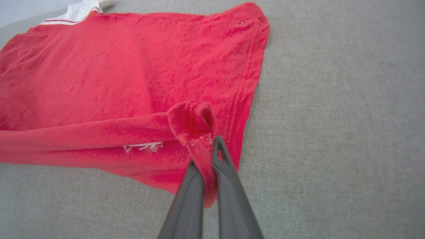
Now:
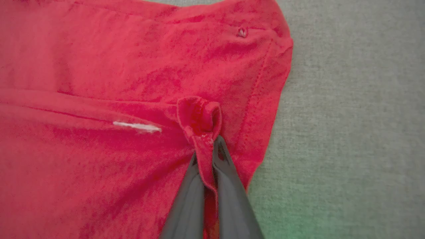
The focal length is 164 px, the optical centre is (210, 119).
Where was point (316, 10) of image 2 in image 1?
[284, 11]
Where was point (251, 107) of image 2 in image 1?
[249, 57]
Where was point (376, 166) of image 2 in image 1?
[319, 79]
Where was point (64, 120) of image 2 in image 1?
[148, 72]
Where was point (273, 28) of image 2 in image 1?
[258, 18]
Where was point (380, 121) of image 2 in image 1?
[320, 59]
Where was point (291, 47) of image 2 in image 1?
[267, 26]
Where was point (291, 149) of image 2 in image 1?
[272, 75]
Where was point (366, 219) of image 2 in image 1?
[315, 103]
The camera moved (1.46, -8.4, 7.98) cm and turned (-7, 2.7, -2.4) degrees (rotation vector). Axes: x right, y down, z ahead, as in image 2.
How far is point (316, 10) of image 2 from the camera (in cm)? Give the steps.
Same point in image 1: (284, 11)
Lens distortion: small
With the camera's turn undone = (284, 11) rotated by (7, -2.7, 2.4) degrees = (286, -14)
Disparity in x = 286 - 316 = -30 px
Pixels from centre = 286 - 210 = 76 px
Depth = (focal length · move right - pixels from centre · move ahead) / disparity = (164 · 1.46 - 76 · 7.98) / (-30) = (239.44 - 606.48) / (-30) = -367.04 / (-30) = 12.2 cm
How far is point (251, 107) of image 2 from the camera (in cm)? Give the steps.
Same point in image 1: (249, 57)
Lens distortion: small
With the camera's turn undone = (249, 57) rotated by (7, -2.7, 2.4) degrees = (246, 35)
Disparity in y = 35 - 107 = -72 px
Pixels from centre = 35 - 119 = -84 px
Depth = (focal length · move down - pixels from centre · move ahead) / disparity = (164 · (-8.4) - (-84) · 7.98) / (-72) = (-1377.6 - (-670.32)) / (-72) = -707.28 / (-72) = 9.8 cm
